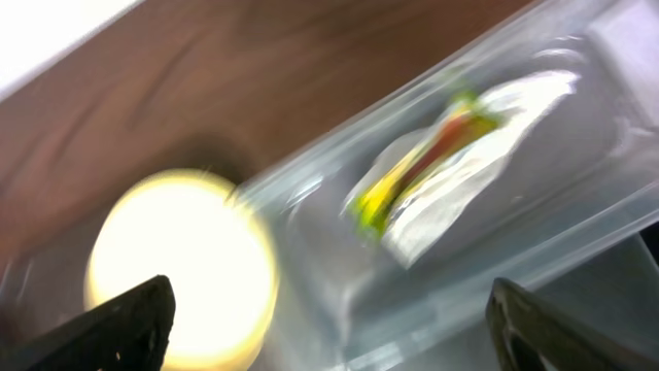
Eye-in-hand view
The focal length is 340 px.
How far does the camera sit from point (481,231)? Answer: approximately 281 mm
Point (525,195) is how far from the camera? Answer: approximately 276 mm
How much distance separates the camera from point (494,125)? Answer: approximately 261 mm
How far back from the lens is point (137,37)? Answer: approximately 331 mm
